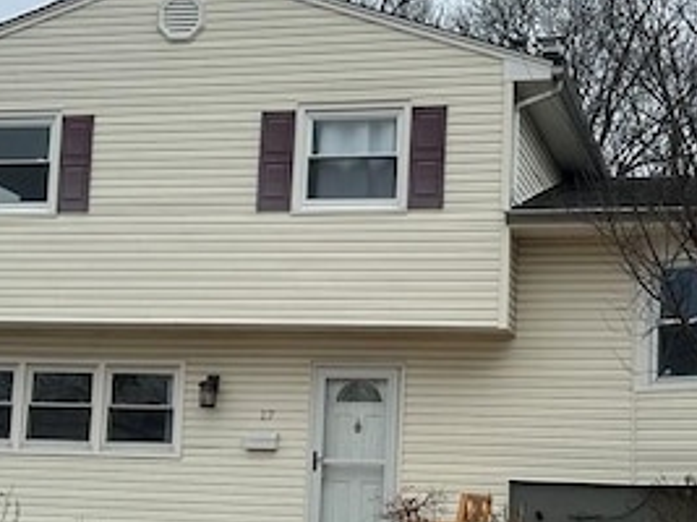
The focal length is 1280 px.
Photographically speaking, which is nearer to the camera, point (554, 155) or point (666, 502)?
point (666, 502)

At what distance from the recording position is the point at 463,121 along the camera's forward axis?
13.5 m

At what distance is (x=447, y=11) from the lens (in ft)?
99.9

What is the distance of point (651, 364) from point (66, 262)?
6436 millimetres

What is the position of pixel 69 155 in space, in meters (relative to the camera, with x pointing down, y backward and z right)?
(-1.17, -14.49, -3.12)

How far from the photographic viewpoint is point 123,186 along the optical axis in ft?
46.9

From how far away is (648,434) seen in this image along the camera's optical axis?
13094mm

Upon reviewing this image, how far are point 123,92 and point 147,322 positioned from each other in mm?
2641

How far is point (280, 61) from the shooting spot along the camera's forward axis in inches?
558

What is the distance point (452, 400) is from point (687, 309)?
8.66 feet

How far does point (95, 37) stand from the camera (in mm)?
14697

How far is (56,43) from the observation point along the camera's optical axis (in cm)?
1481

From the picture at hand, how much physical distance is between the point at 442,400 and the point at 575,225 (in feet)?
7.84

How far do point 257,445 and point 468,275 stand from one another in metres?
3.05

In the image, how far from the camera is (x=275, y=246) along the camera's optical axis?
45.0 ft

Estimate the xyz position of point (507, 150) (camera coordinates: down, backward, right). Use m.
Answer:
(-1.14, -13.35, 1.65)

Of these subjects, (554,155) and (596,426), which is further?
(554,155)

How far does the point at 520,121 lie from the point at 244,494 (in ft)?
16.7

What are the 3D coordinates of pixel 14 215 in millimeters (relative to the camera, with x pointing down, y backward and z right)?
(-506, -14524, -3756)

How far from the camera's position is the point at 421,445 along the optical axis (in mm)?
13676
